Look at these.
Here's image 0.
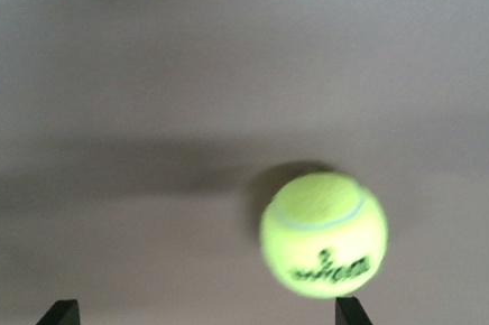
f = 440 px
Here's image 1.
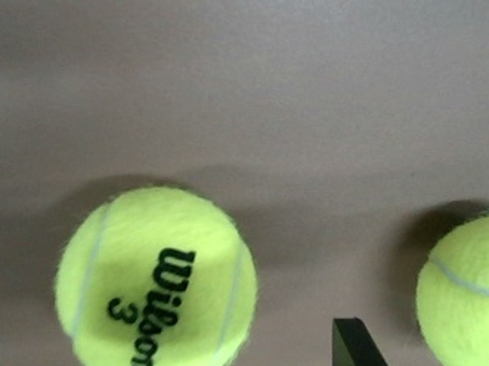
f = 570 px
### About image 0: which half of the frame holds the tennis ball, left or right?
right

